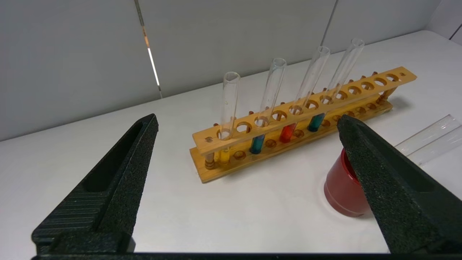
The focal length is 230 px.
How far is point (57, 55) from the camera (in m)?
0.36
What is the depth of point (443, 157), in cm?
41.1
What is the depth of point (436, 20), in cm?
67.6
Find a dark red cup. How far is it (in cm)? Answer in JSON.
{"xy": [344, 192], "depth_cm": 31.0}
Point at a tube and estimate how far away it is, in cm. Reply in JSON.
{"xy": [352, 53], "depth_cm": 30.1}
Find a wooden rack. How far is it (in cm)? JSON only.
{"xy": [368, 105], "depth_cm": 47.6}
